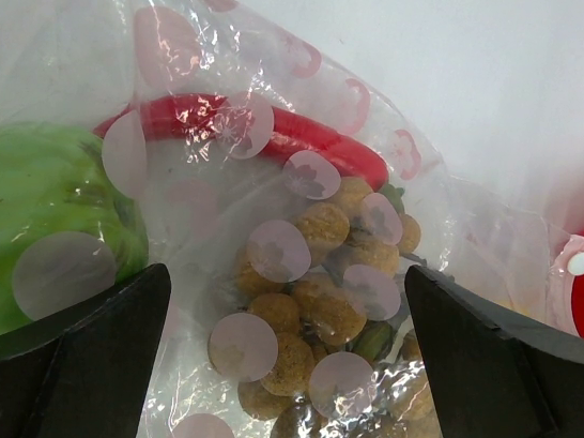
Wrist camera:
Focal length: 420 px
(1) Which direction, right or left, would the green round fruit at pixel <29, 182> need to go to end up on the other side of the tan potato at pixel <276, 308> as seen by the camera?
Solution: right
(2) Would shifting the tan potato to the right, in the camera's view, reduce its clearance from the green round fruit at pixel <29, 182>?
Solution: no
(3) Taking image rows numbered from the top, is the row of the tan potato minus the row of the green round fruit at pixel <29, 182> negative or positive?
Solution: positive
